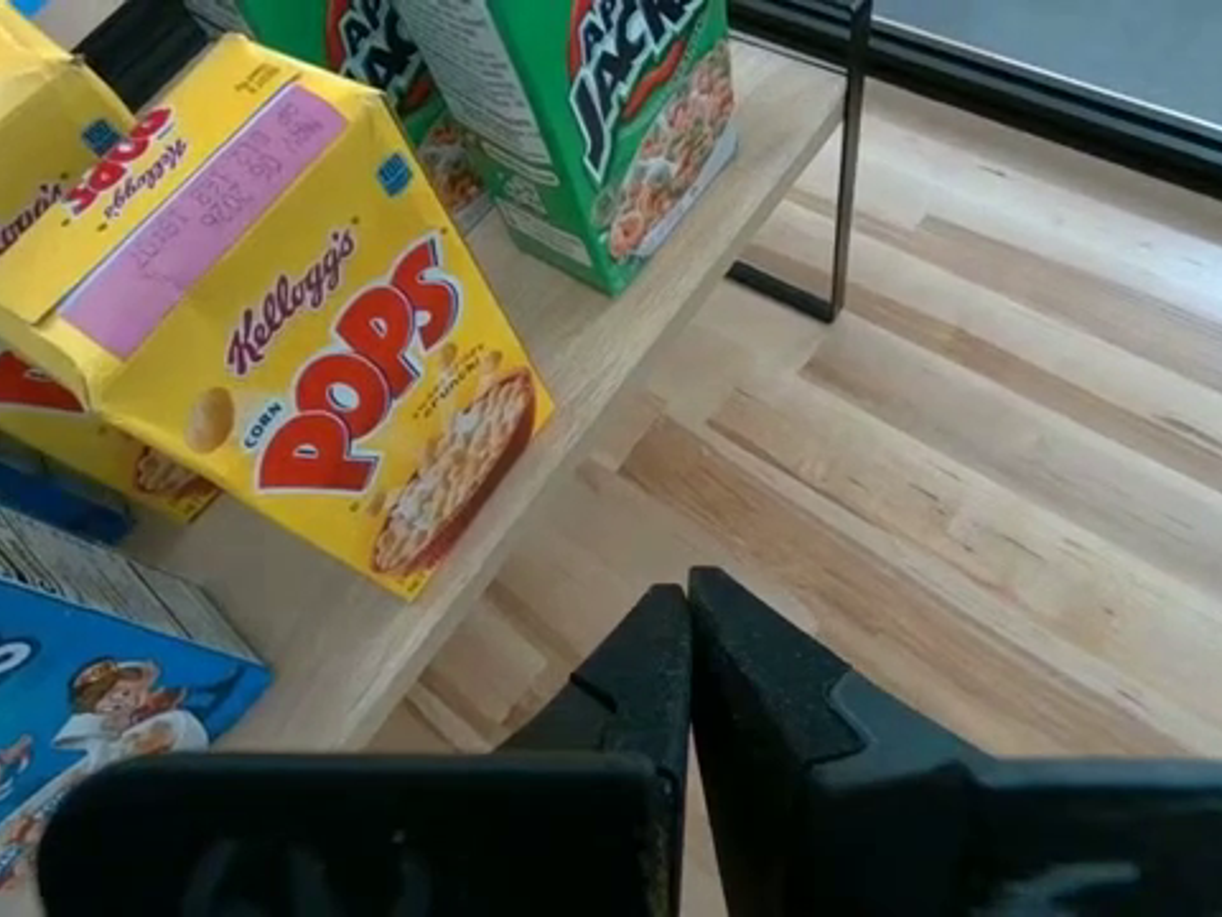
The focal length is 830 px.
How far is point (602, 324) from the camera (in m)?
0.260
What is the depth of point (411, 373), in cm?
18.6
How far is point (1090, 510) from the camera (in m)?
0.351
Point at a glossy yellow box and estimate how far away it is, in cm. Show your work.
Position in the image: (299, 345)
Endpoints: (180, 460), (411, 155)
Span in pixels = sqrt((411 - 180)**2 + (460 - 155)**2) = 383 px
True span ~ 7.0 cm
Depth = focal length * true span / span in pixels = 830 * 7.0 / 383 = 15.2 cm
